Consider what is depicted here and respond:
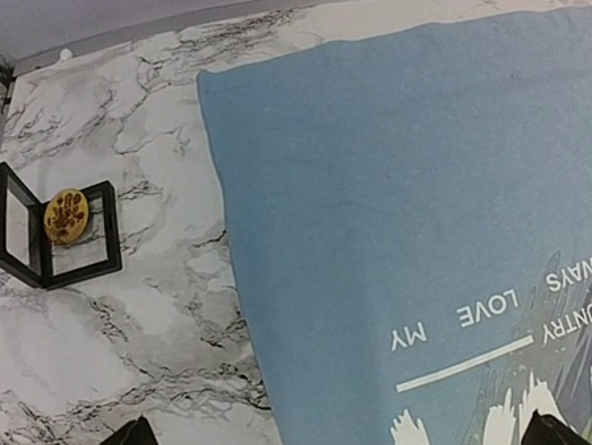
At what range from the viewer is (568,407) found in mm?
238

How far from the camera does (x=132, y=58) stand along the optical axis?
375mm

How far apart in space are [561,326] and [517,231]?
7.4 centimetres

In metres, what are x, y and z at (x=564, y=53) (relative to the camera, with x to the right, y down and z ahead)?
(0.241, -0.154, 0.331)

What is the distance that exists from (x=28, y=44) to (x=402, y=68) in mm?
391

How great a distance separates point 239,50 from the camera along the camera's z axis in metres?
0.363

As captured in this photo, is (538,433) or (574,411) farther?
(574,411)

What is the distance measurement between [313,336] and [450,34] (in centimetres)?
27.3

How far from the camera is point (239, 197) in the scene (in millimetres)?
313

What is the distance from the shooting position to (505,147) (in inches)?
12.02

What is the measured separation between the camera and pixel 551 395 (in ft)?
0.796

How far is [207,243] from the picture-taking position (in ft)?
1.004

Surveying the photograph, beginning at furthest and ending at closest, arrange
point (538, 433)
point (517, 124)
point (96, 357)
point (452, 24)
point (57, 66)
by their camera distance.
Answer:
1. point (57, 66)
2. point (452, 24)
3. point (517, 124)
4. point (96, 357)
5. point (538, 433)

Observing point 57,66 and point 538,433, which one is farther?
point 57,66

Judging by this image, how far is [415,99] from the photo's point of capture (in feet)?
1.070

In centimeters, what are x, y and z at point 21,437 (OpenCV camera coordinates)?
(-21.2, 16.2, 27.0)

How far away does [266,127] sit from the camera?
33.0cm

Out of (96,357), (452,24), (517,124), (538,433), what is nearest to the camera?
(538,433)

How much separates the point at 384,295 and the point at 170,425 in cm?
16.6

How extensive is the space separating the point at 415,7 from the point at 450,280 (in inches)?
9.79

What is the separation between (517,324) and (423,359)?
6.8 centimetres

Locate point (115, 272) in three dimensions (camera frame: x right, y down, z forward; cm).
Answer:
(-13.2, 3.6, 30.6)

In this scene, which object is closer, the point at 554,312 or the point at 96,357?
the point at 554,312
